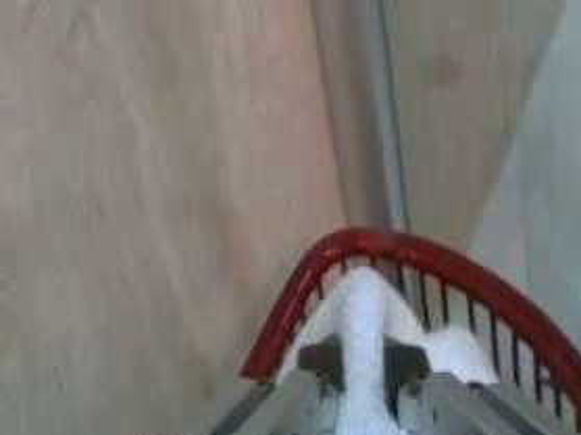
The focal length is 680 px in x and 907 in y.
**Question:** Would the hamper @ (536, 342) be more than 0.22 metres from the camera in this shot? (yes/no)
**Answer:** Yes

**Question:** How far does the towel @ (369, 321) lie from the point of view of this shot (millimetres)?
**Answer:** 193 millimetres

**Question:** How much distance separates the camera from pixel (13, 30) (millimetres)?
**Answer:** 283 millimetres

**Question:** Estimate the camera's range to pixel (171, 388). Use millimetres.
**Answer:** 391 millimetres

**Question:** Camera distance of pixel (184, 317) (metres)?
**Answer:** 0.393 metres

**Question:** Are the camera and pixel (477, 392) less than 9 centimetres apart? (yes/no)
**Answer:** No

